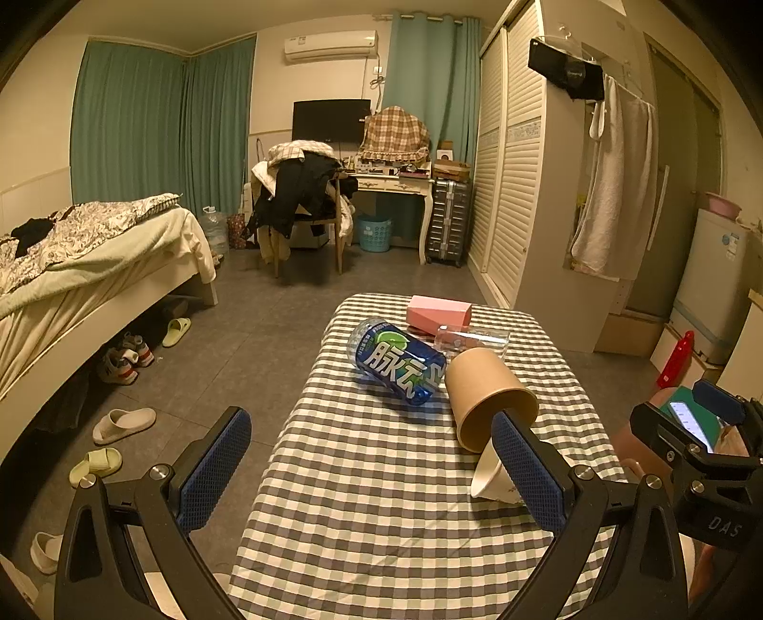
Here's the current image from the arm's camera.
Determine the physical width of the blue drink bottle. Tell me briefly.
About 2.5 inches, judging by the image.
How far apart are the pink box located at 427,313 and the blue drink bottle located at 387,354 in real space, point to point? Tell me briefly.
Around 5.8 inches, point to point.
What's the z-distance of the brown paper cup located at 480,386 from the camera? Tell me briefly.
The brown paper cup located at 480,386 sits about 9.8 inches away.
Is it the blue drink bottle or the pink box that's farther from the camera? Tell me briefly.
That's the pink box.
